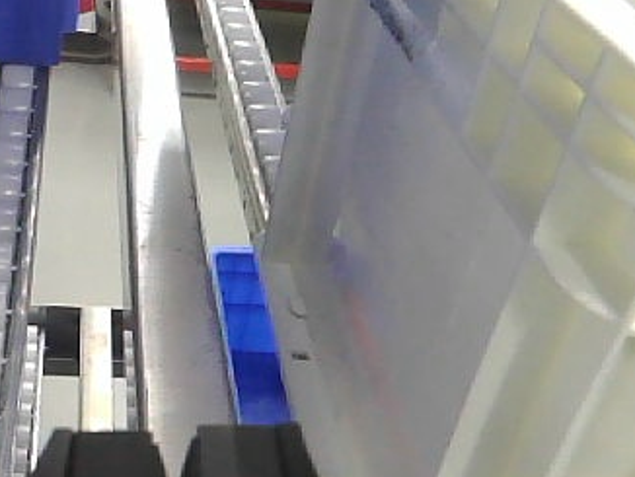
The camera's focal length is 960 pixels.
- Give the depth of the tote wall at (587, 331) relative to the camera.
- 21.6 centimeters
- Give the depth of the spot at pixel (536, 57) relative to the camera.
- 22.8 centimeters
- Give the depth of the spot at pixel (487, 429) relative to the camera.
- 25.1 centimeters
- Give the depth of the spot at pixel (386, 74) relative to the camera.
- 34.5 centimeters
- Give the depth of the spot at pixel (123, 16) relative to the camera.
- 70.0 centimeters
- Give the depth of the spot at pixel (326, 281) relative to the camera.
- 43.2 centimeters
